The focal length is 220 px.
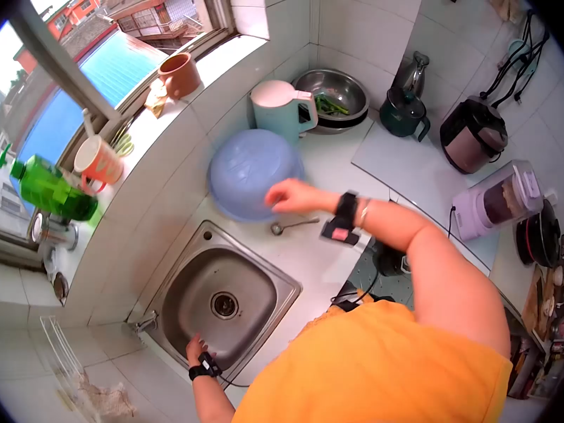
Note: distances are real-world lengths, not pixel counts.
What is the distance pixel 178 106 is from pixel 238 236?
435 mm

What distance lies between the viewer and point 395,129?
733 mm

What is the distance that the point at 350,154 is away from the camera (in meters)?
0.744

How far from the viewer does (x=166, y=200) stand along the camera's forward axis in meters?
0.546

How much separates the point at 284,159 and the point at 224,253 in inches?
18.13

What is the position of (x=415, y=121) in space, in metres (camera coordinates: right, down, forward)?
(0.556, -0.374, 0.717)

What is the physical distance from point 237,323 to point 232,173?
0.563 metres

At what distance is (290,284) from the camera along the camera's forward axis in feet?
2.063

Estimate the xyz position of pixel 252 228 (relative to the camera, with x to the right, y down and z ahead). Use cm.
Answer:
(-9.4, 5.4, 69.0)

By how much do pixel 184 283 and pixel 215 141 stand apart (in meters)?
0.560

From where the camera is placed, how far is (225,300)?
30.53 inches

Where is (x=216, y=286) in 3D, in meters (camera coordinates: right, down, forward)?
(-0.256, 0.293, 0.786)

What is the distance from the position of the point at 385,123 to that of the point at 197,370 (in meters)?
1.029

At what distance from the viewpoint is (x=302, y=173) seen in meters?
0.626

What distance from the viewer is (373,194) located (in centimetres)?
70.0

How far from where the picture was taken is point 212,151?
2.021 feet

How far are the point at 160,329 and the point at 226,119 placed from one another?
2.452ft

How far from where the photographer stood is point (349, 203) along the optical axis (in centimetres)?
38.1
